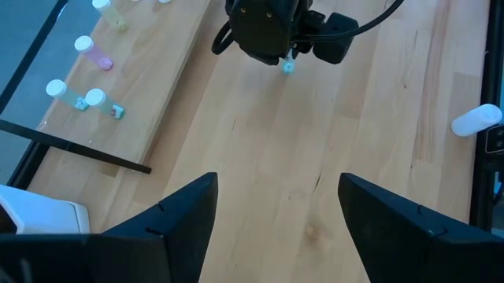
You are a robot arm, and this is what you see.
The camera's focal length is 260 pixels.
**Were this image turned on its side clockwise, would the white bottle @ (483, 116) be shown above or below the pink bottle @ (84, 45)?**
Below

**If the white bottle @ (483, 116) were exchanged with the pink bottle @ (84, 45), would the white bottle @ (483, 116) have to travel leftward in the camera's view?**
Yes

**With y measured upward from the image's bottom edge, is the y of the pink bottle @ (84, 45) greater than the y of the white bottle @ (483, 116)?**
Yes

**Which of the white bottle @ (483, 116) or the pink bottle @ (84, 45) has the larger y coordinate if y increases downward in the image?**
The white bottle

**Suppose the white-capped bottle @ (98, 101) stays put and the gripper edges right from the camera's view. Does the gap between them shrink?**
No

